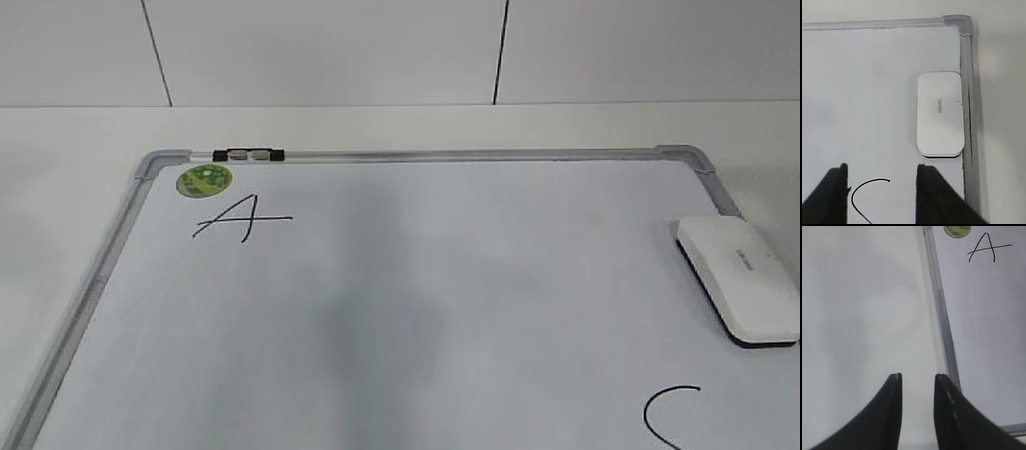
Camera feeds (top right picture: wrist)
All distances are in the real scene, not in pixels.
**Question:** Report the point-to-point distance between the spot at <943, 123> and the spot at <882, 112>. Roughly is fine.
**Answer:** Somewhere around 0.10 m.

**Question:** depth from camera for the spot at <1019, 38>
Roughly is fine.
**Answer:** 0.58 m from the camera.

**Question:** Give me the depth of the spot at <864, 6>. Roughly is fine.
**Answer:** Roughly 0.64 m.

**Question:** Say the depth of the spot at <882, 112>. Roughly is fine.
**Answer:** The depth is 0.52 m.

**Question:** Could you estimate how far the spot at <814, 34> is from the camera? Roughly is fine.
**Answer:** Its depth is about 0.61 m.

